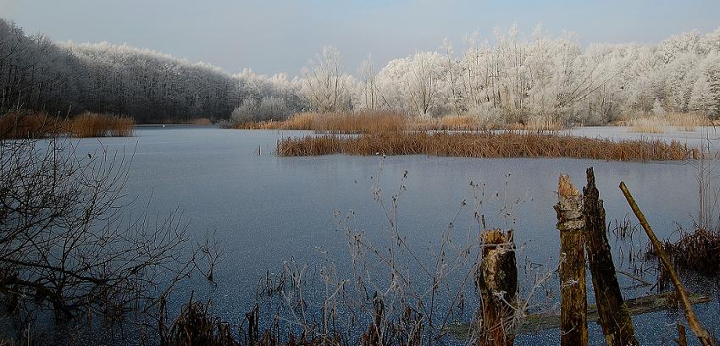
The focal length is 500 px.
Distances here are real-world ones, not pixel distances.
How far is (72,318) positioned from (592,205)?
7.05ft

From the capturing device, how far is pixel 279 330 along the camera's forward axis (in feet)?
6.35

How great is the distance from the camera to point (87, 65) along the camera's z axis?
3022 centimetres

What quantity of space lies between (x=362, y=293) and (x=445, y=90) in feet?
90.7

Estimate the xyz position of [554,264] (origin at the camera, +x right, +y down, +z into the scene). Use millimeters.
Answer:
(1110, 522, 2834)

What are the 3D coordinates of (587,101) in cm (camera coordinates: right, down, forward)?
(1003, -318, 2191)

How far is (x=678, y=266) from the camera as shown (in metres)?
2.86

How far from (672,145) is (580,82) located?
36.5 ft

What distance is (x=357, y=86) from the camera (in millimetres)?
39531

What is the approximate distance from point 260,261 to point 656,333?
1995 millimetres

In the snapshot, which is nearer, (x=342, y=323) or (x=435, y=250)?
(x=342, y=323)

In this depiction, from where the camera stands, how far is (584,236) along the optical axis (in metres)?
1.56

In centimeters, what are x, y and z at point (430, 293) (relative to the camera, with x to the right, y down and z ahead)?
(34, 58, 239)

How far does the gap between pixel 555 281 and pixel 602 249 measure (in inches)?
43.8

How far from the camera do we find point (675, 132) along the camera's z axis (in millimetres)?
13297

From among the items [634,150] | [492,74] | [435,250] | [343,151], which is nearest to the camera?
[435,250]

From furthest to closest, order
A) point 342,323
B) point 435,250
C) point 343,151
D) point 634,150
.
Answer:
point 343,151 → point 634,150 → point 435,250 → point 342,323

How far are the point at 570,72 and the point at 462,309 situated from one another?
18039 mm

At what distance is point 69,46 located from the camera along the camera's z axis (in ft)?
114

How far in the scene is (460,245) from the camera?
9.86 feet

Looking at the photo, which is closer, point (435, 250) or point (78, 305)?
point (78, 305)

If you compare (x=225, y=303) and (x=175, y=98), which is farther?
(x=175, y=98)

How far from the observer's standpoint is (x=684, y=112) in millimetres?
24141
